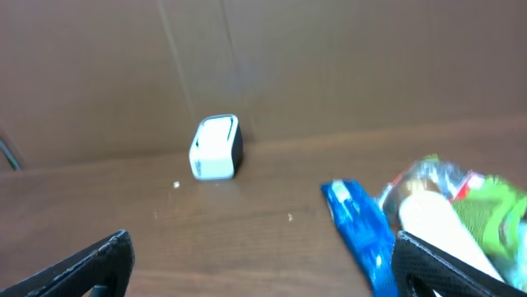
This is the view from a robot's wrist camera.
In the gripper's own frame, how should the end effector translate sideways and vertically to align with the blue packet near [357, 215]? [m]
right: 0.12 m, down: 0.14 m

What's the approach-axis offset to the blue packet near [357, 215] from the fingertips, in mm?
~189 mm

